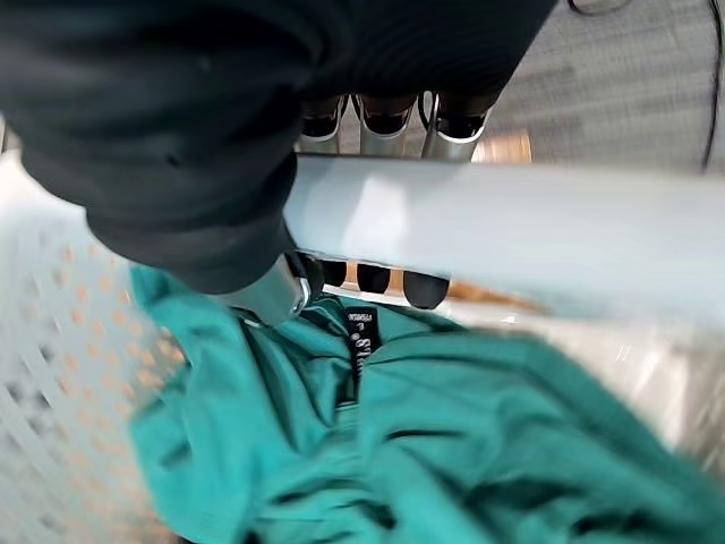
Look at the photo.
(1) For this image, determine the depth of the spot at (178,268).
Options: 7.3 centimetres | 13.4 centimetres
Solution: 7.3 centimetres
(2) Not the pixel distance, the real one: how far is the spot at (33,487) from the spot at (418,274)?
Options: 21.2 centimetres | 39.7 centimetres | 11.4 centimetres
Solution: 21.2 centimetres
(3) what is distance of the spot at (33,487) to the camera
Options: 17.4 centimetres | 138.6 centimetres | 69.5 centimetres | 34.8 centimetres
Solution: 17.4 centimetres
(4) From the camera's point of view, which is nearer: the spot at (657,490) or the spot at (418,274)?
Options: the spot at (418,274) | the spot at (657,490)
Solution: the spot at (418,274)
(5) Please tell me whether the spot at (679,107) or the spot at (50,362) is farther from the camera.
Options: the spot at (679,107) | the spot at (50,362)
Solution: the spot at (679,107)
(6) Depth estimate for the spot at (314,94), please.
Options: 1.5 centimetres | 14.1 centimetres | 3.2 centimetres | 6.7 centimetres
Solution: 6.7 centimetres
